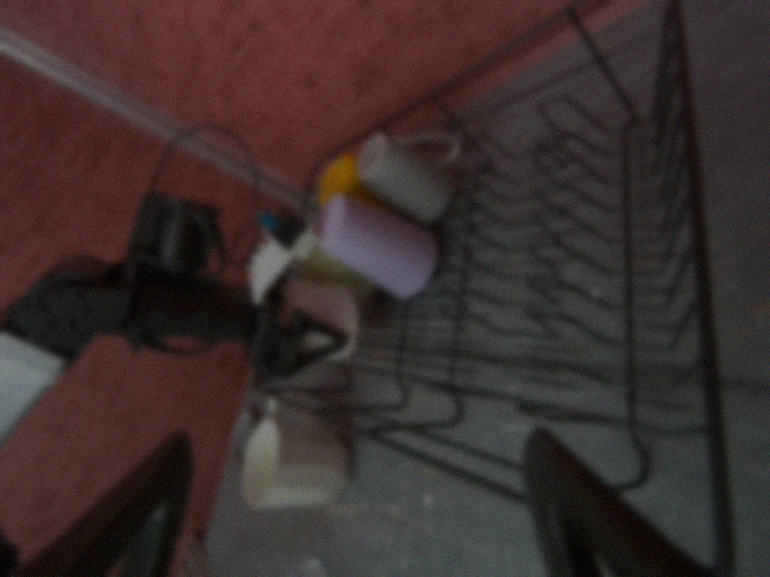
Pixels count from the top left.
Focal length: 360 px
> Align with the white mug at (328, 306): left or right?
left
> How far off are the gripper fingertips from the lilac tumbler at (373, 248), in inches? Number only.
11.6
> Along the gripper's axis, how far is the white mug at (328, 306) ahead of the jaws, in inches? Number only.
10.9
